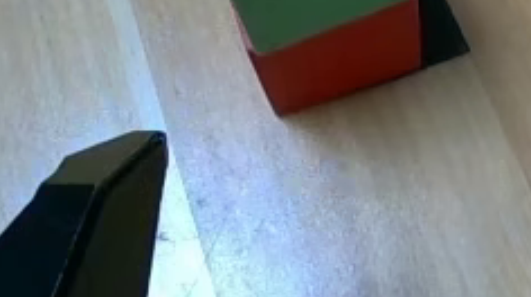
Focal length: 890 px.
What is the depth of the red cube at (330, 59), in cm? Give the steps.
True size ~ 4.0 cm
Edges: (260, 74), (419, 41)
Size in the image = sqrt((419 - 260)**2 + (74 - 41)**2) = 162 px
Distance from the camera = focal length * true size / size in the image = 890 * 4.0 / 162 = 22.0 cm
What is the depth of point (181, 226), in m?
0.22
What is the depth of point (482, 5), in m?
0.24
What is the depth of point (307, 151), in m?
0.23
